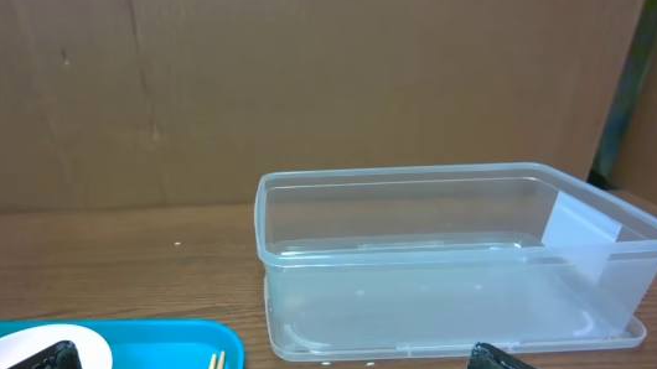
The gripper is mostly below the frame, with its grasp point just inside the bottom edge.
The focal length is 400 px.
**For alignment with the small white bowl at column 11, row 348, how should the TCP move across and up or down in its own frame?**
Left 19.4 cm, down 14.1 cm

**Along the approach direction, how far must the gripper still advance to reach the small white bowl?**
15.5 cm

